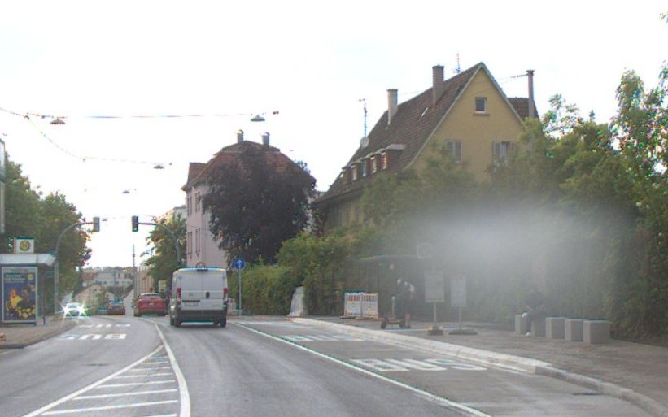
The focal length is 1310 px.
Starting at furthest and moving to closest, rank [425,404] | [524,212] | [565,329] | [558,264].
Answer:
[524,212], [558,264], [565,329], [425,404]

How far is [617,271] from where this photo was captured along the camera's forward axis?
33.6m

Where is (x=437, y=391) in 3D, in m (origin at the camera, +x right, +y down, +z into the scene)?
(1.51, 2.56, 19.13)

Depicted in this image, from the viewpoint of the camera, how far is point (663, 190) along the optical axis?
30.1 m

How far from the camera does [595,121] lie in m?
34.5

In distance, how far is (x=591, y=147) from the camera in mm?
34473

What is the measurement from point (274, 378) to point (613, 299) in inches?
567

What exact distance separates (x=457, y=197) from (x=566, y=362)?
34295mm

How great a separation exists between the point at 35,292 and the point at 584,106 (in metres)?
22.7

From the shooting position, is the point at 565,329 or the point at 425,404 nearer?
the point at 425,404

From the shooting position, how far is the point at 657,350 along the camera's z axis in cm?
2646

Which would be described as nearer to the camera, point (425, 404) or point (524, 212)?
point (425, 404)

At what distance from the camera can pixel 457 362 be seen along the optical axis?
2668 centimetres

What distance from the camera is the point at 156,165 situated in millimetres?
61486

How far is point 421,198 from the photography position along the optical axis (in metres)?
65.8

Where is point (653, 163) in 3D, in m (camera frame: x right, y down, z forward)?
(7.67, -1.03, 31.36)

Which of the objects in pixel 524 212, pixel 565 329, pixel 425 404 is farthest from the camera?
pixel 524 212

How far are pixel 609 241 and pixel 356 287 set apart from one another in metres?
31.3

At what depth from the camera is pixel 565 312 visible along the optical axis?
128 ft

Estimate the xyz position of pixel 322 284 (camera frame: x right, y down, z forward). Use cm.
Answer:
(-58, 372, 6702)

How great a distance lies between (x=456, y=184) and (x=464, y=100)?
19.8m

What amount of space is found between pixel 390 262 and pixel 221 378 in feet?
117

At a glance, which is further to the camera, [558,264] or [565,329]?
[558,264]
